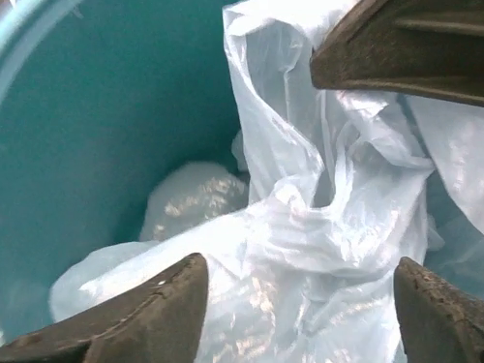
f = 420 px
(1) Does the end effector need a leftward or rightward shift to align with the bin at 92,100?
A. left
B. right
Solution: A. left
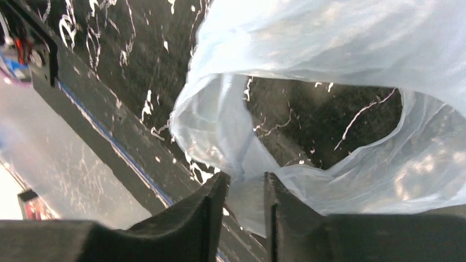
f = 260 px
(2) Does the end effector need a leftward or rightward shift to align with the trash bag at 429,47?
A. left
B. right
Solution: B. right
